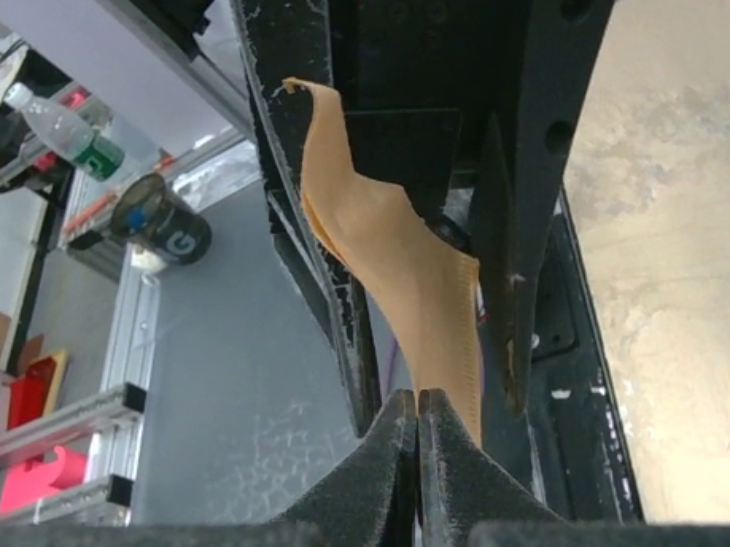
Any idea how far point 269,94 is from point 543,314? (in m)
0.413 m.
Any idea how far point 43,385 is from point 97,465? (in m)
1.997 m.
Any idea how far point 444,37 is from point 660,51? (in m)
0.514 m.
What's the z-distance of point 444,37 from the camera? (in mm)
185 mm.
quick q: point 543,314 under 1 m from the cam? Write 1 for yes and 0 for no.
1
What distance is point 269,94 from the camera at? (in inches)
6.7 in.
